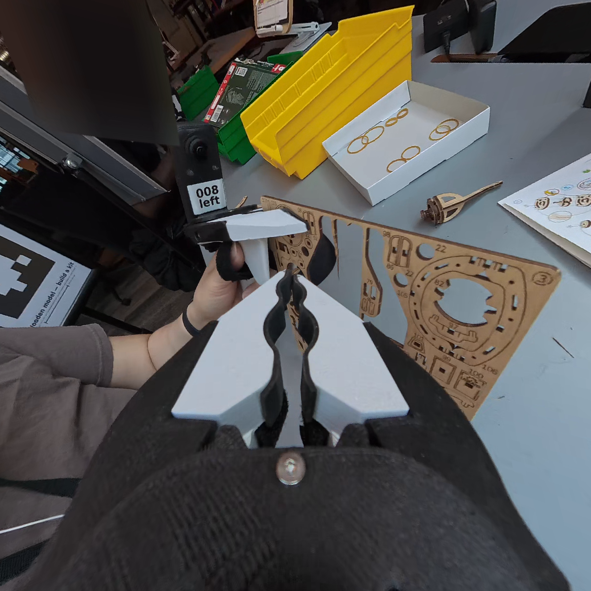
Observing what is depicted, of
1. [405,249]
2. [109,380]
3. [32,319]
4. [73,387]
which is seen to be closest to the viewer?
[405,249]

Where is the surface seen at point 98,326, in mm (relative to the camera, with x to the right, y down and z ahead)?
(-302, 47, 381)

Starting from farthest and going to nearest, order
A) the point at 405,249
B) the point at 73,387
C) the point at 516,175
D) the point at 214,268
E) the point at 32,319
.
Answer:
the point at 32,319, the point at 73,387, the point at 516,175, the point at 214,268, the point at 405,249

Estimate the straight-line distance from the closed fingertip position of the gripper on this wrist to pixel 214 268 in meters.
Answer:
0.133

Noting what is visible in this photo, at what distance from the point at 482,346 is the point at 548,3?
639 millimetres

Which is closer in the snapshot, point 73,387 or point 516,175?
point 516,175

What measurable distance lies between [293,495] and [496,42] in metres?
0.660

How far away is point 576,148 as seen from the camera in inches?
10.29

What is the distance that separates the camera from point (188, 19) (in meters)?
4.983

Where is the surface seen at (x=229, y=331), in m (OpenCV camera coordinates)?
(-0.024, 0.013, 0.091)

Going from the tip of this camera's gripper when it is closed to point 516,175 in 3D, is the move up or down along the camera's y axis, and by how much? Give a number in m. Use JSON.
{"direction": "up", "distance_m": 0.122}

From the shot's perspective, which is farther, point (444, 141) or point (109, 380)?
point (109, 380)

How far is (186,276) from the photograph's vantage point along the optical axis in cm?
110.2

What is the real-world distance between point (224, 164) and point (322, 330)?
0.812 m

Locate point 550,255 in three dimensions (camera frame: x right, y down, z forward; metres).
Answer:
(0.234, -0.037, 0.227)

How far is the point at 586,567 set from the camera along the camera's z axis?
145mm

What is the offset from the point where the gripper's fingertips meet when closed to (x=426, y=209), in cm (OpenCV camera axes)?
(16.9, -9.6, 16.4)

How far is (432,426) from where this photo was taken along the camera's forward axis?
0.200 ft

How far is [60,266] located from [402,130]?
806mm

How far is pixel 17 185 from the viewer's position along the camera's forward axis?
5.653 ft

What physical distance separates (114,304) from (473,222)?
285.0 cm

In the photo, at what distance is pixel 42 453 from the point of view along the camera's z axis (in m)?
0.243

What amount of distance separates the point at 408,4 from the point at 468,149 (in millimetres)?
3496

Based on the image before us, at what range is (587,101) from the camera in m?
0.272

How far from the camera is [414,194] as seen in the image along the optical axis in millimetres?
337

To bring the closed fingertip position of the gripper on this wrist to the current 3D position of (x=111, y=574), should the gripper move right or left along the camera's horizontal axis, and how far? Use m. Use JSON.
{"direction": "left", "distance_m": 0.027}

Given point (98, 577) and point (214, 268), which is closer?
point (98, 577)
